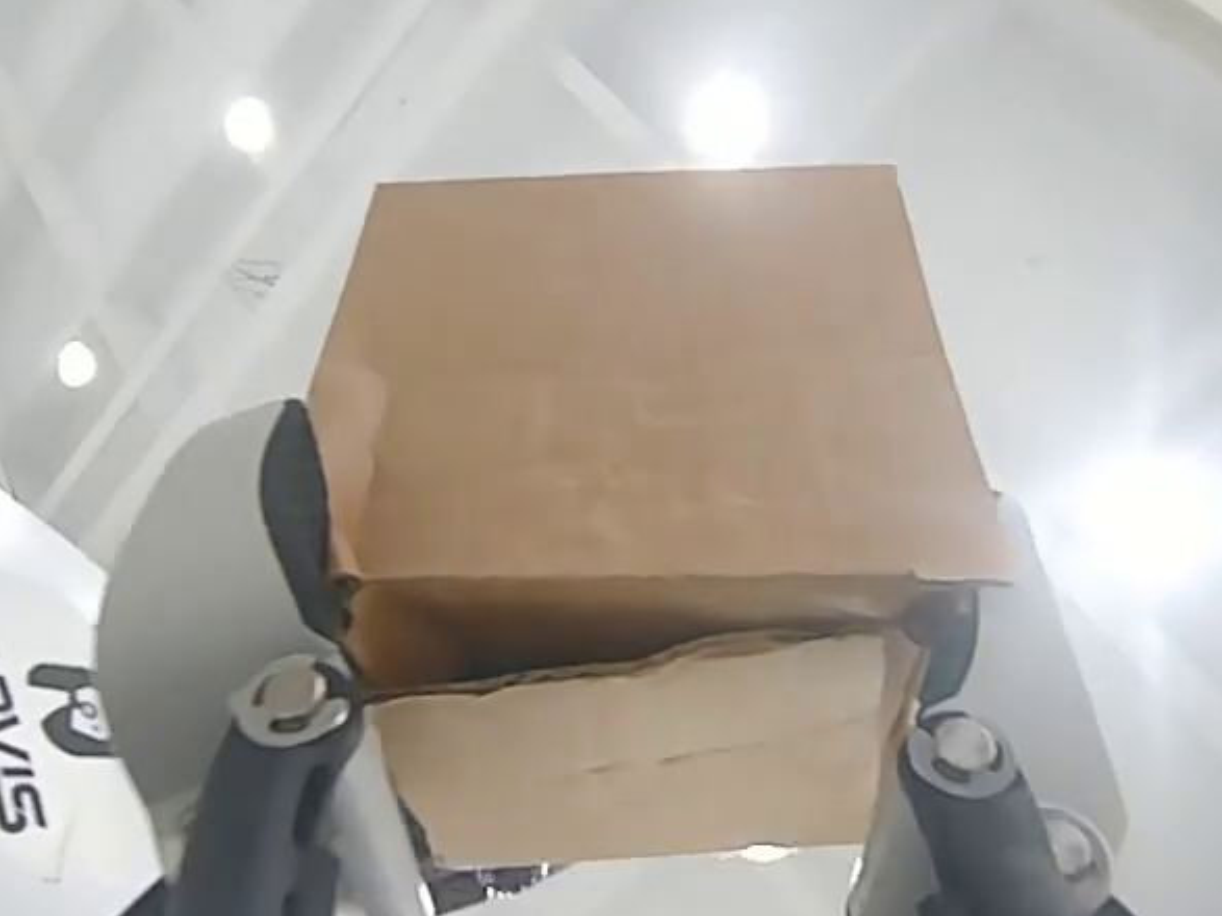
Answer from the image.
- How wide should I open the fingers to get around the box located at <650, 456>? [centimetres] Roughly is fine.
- 7 cm
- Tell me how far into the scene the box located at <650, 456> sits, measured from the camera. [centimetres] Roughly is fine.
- 11 cm
